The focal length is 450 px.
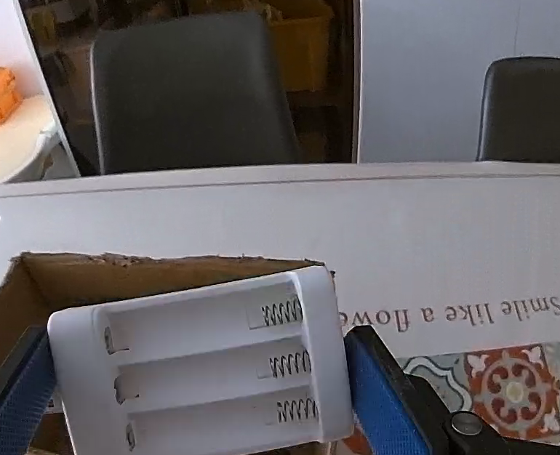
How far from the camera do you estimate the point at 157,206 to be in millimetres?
566

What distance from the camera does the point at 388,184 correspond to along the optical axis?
1.901 feet

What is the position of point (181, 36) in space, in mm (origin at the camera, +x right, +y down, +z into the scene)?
(-183, -374, 807)

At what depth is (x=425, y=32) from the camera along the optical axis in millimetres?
892

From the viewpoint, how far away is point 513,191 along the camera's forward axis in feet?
1.836

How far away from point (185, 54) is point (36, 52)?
51.3 cm

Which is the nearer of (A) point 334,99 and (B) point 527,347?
(B) point 527,347

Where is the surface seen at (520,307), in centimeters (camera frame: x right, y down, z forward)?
(26.1, 8.5, 42.7)

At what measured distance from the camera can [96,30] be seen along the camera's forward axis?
1.045 meters

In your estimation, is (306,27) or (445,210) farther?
(306,27)

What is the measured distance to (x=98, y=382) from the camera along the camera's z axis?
102 millimetres

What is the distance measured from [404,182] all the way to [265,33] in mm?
438

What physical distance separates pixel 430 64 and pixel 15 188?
89.0 centimetres

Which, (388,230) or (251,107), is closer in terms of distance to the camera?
(388,230)

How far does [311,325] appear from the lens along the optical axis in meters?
0.110

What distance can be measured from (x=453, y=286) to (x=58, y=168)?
1.291 meters

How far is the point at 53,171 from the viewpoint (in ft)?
4.334

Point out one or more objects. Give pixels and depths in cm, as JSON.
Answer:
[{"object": "flat tablecloth", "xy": [556, 391], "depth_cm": 35.3}, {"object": "rectangular plastic battery holder", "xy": [200, 369], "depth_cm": 10.8}]
